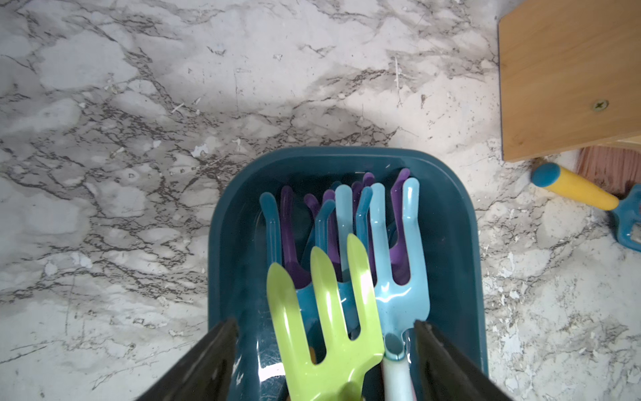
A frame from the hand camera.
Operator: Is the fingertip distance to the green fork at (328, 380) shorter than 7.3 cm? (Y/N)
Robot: Y
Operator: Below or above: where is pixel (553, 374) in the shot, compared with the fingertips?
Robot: below
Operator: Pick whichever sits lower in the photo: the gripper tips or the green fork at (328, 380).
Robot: the green fork at (328, 380)
